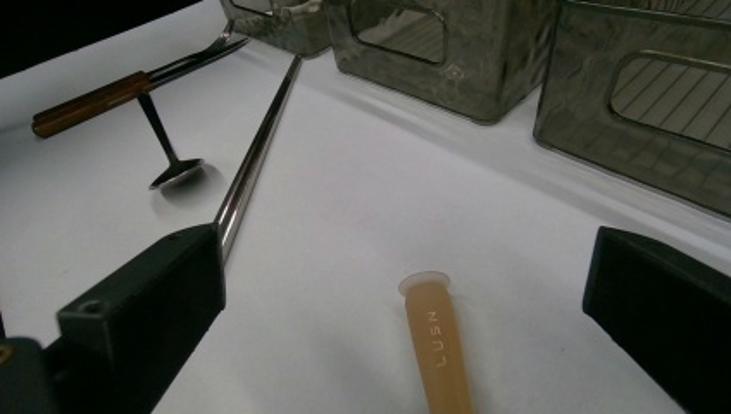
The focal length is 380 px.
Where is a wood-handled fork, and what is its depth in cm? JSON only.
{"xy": [93, 102], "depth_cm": 32.2}
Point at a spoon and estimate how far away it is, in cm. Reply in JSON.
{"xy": [174, 173], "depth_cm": 23.5}
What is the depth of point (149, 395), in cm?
6.7
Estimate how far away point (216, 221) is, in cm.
21.0
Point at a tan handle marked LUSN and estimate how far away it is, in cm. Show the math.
Position in the image: (440, 345)
Edges: (414, 349), (459, 340)
Apparent size = √((459 − 414)² + (349 − 340)²) = 46 px
Real size ≈ 1.7 cm
Distance = focal length × real size / apparent size = 380 × 1.7 / 46 = 14.0 cm
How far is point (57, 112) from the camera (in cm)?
31.3
